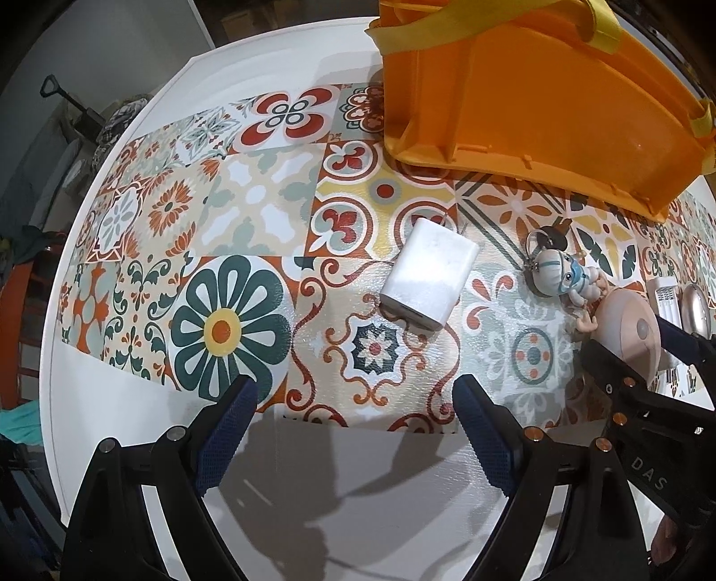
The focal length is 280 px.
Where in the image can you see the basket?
[537, 98]

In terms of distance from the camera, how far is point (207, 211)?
0.182m

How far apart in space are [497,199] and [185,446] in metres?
0.211

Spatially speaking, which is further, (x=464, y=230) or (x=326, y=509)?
(x=464, y=230)

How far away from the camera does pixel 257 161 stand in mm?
190

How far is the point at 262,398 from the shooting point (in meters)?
0.142

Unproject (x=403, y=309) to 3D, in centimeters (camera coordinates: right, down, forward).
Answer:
(2.4, 0.3, 13.5)

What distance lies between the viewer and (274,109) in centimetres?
21.1

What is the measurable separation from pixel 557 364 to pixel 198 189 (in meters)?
0.293

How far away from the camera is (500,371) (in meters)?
0.133

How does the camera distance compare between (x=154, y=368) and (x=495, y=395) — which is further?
(x=154, y=368)

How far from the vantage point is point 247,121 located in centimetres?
21.0

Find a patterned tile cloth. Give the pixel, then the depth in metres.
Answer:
(251, 209), 0.176 metres

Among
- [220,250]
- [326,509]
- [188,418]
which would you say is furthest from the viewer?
[220,250]

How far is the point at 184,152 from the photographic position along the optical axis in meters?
0.212

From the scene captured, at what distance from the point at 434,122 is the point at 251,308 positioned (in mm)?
159

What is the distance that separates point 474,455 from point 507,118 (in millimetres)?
195

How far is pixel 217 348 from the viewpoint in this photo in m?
0.152

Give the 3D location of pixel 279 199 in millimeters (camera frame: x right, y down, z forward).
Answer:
(-52, -72, 176)

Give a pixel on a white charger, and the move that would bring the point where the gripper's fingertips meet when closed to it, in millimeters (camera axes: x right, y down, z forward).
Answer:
[427, 279], offset (34, -47, -4)
